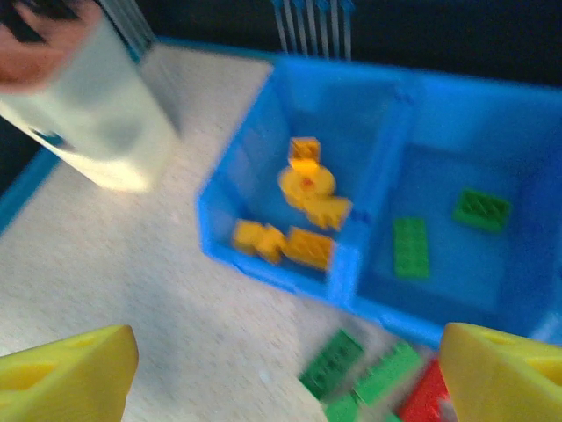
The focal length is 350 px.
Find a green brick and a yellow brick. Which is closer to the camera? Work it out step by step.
Green brick: pixel (328, 368), depth ≈ 32.2 cm
Yellow brick: pixel (309, 248), depth ≈ 37.5 cm
Depths: 32.2 < 37.5
Closer to the camera: green brick
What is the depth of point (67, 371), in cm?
6.6
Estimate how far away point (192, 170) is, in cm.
49.4
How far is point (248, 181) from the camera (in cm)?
40.0
